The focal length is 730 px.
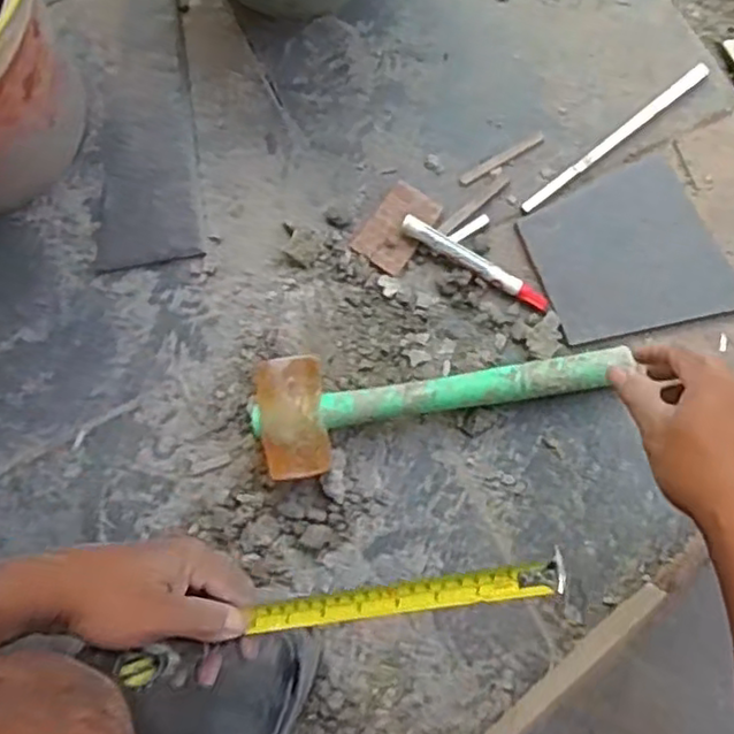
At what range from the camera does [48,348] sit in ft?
2.200

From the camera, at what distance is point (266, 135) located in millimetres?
678

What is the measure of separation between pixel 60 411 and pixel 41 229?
163mm

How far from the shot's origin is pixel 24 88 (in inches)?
22.11

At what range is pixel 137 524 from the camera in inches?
25.49

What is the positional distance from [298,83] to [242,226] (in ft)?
0.494

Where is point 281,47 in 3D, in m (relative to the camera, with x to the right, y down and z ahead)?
(-0.083, -0.312, 0.688)

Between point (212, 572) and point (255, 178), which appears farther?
point (255, 178)

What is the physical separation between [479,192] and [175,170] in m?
0.280

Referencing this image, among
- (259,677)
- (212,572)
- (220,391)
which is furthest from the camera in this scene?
(220,391)

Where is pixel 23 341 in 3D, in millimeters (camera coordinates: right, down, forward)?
(-294, -28, 672)

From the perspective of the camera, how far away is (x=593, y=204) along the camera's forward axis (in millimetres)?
639

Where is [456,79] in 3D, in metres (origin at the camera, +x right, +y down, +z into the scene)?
(0.086, -0.278, 0.669)

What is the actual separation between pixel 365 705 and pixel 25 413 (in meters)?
0.367

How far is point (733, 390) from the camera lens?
418mm

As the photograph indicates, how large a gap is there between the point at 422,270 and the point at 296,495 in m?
0.217

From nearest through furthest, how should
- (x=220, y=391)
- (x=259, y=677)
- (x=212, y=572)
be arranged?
(x=212, y=572) < (x=259, y=677) < (x=220, y=391)

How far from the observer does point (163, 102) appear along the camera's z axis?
685 mm

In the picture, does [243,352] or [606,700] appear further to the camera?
[243,352]

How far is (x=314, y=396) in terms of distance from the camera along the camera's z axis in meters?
0.595

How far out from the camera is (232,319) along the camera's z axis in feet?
2.163

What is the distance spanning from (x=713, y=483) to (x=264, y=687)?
1.162 feet

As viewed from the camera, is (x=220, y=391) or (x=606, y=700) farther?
(x=220, y=391)
